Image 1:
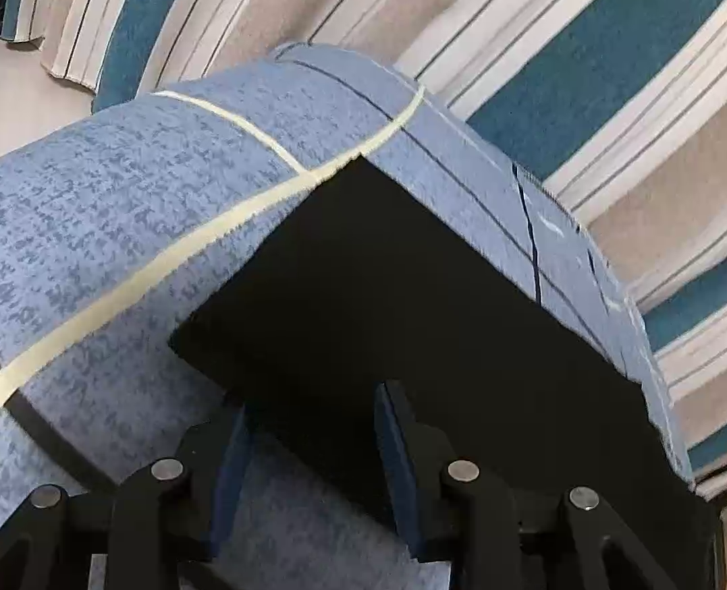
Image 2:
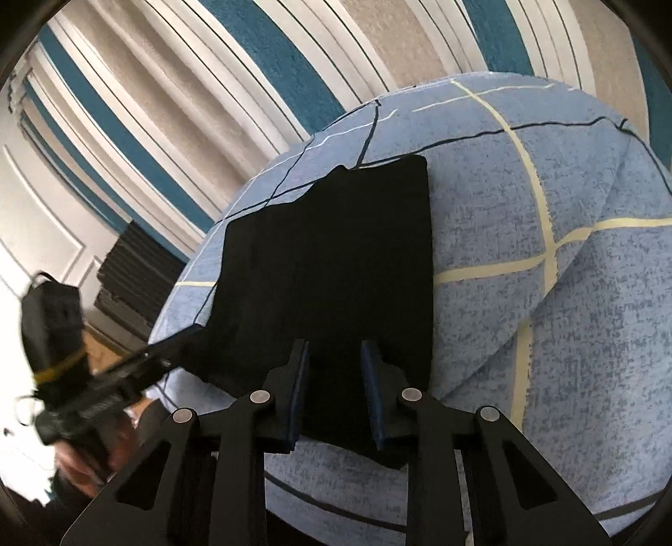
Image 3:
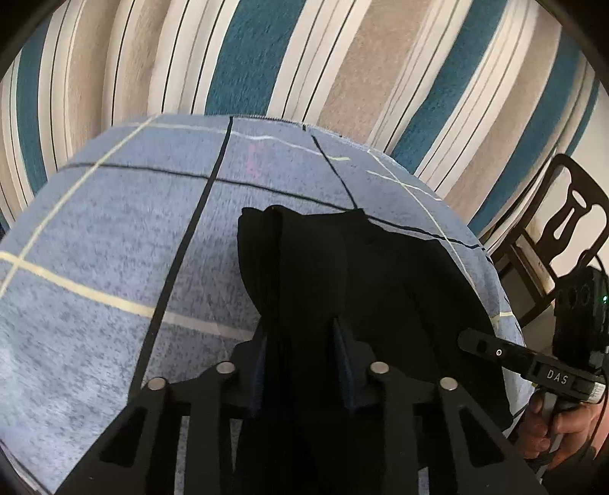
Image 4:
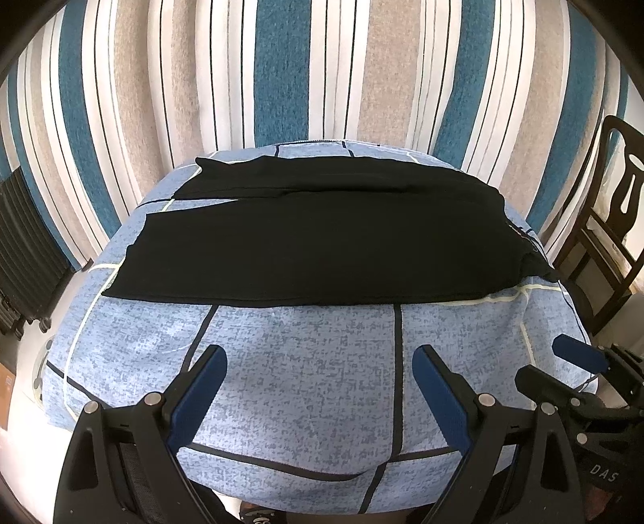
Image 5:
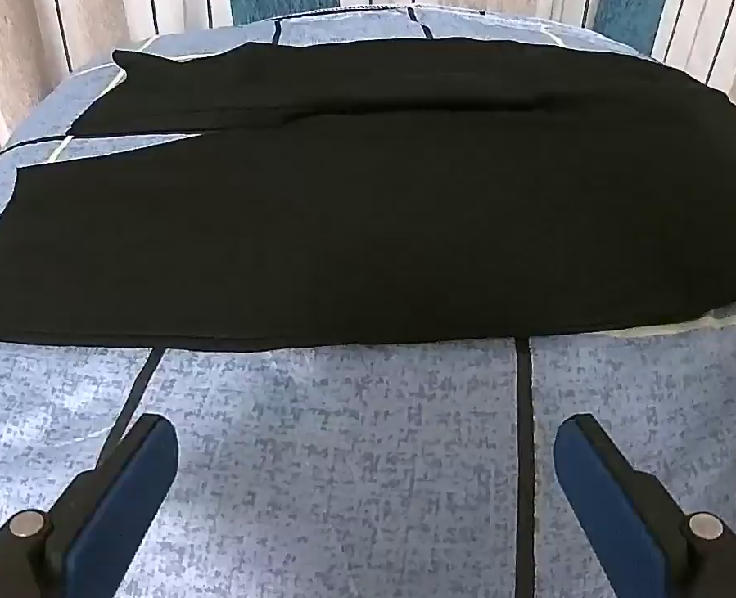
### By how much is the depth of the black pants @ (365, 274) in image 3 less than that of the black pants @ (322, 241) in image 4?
6.3 centimeters

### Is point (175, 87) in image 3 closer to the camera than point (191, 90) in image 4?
yes

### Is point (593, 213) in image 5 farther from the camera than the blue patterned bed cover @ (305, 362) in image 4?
yes

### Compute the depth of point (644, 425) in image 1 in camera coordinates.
about 28.2 centimeters

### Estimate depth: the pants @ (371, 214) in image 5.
about 24.4 centimeters

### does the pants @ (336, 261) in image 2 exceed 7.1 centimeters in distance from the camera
yes

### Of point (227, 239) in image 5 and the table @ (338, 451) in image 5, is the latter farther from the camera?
no

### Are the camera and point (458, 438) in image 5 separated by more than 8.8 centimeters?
yes

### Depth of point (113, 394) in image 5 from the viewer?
about 17.7 centimeters

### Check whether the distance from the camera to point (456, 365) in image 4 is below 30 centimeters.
yes

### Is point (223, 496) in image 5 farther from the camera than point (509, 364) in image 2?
yes

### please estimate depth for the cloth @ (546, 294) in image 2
about 8.8 centimeters

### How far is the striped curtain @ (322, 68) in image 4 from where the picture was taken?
about 41.9 centimeters

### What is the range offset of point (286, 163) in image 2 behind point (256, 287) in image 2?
about 26.0 centimeters

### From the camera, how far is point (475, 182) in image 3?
about 54.8 centimeters

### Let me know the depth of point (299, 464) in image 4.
about 11.2 centimeters

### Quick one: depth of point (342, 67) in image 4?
about 43.8 centimeters

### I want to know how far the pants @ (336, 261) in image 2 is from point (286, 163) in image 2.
about 37.7 centimeters

